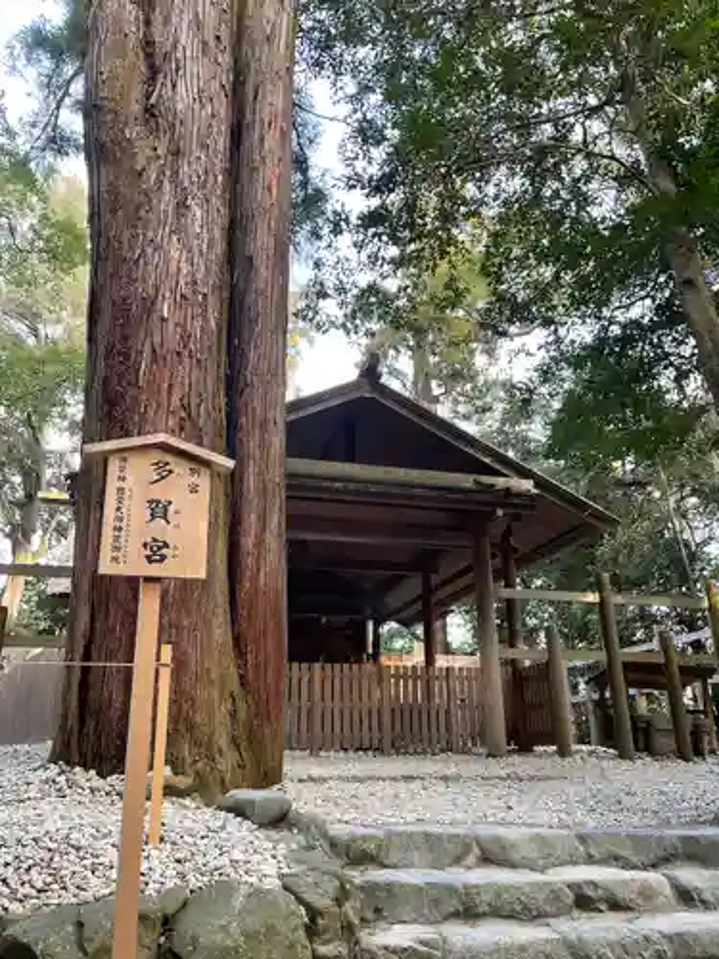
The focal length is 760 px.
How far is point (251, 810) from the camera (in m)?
3.674
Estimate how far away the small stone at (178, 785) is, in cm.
386.5
